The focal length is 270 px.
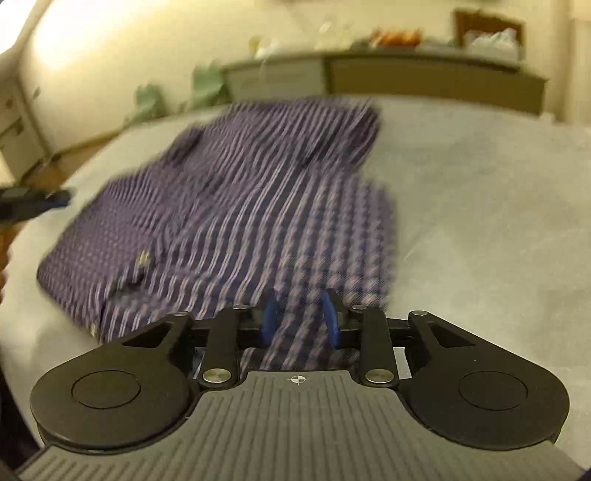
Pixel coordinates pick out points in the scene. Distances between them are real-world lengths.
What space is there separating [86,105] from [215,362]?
3707 mm

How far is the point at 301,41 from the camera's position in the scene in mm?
1385

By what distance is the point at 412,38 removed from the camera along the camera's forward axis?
3.486 feet

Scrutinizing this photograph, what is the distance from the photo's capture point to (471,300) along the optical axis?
0.622ft

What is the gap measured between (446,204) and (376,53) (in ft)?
3.902

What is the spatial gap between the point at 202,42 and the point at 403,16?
1.368 m

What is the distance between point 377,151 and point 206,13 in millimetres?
1903

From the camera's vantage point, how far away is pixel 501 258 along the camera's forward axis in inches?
8.21

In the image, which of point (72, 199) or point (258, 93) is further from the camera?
point (258, 93)

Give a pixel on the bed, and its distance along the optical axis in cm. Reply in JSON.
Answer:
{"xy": [480, 204], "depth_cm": 26.3}

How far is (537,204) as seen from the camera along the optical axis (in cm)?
24.3

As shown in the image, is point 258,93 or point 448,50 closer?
point 448,50

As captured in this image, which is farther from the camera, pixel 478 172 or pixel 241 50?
pixel 241 50

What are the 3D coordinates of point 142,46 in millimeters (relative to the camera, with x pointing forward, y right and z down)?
(1606, -1348, -1639)

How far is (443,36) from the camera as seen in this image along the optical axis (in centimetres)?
107.8

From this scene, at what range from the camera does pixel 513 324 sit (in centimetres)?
16.3

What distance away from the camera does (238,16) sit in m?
1.327

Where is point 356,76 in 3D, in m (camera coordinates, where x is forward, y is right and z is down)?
(1.157, 0.265, -0.798)
